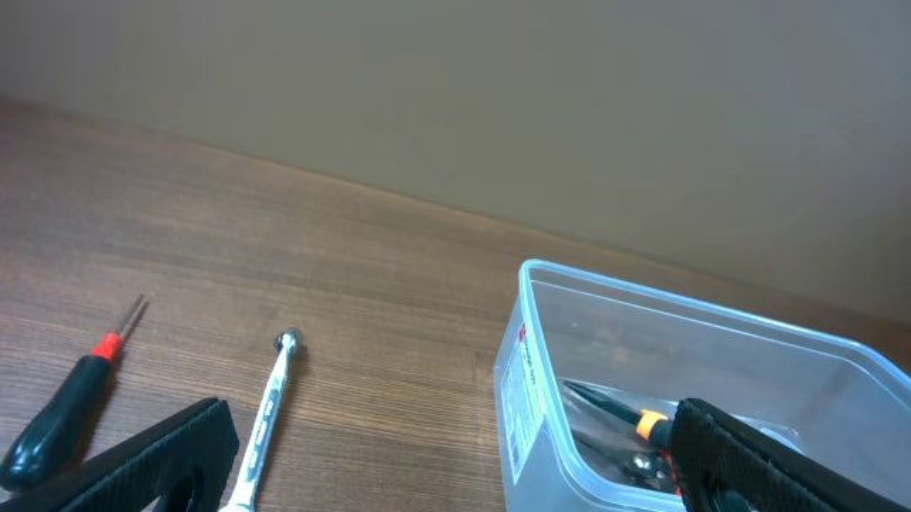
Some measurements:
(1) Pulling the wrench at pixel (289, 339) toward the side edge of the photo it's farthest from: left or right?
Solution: Right
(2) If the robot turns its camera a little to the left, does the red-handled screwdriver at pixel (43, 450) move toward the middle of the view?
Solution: Yes
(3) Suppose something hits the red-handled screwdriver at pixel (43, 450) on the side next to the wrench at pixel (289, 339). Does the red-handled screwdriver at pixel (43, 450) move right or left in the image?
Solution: Left
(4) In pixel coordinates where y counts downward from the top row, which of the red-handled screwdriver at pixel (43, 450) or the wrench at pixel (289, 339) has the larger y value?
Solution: The red-handled screwdriver
